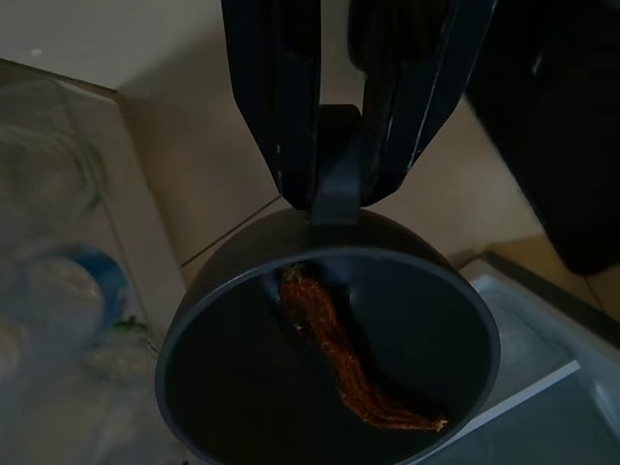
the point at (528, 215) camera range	74.2 centimetres
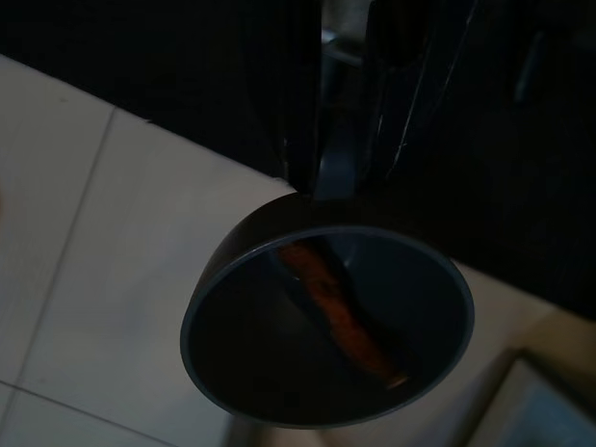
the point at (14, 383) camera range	72.2 centimetres
